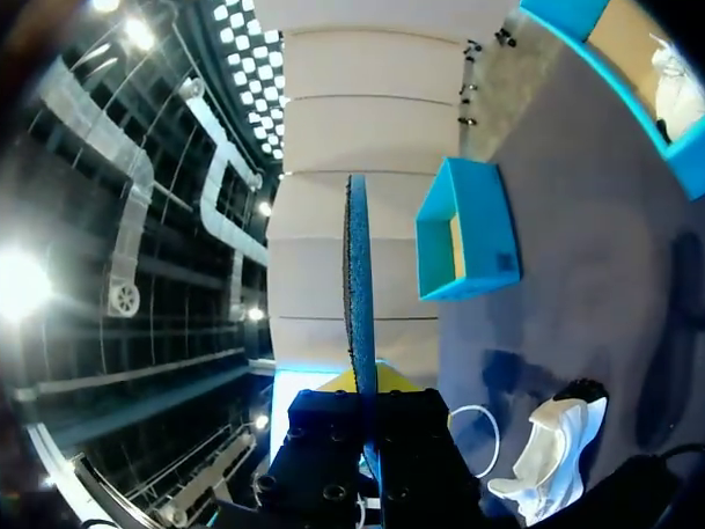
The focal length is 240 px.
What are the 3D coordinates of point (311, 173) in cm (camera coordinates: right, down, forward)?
(-40.7, -90.3, 227.2)

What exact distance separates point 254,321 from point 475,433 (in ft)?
21.929

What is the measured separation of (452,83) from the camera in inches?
70.84

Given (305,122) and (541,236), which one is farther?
(305,122)

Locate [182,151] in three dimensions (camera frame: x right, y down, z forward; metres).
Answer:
(-3.472, -2.322, 3.655)

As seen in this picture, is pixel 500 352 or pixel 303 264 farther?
pixel 303 264

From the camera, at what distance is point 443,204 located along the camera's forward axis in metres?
0.723

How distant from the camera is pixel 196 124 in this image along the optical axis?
3793 mm

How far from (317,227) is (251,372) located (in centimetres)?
545.7

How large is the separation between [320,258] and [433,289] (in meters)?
1.313

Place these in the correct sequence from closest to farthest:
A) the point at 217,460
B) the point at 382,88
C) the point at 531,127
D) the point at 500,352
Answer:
the point at 531,127 < the point at 500,352 < the point at 382,88 < the point at 217,460

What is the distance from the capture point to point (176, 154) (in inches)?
138.77

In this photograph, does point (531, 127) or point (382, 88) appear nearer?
point (531, 127)

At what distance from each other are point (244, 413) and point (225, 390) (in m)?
1.163

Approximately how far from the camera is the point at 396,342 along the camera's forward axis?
1.973 m

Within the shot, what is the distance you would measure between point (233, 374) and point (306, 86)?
20.203 ft

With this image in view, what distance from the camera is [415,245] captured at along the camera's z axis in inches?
76.89

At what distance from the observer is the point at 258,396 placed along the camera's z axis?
5749mm

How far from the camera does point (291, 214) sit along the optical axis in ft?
6.699

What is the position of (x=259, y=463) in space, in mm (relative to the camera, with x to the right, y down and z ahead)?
(-2672, 5346, 4641)

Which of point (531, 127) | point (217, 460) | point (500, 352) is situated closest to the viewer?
point (531, 127)

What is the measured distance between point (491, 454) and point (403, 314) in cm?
156.1

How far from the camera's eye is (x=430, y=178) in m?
2.272
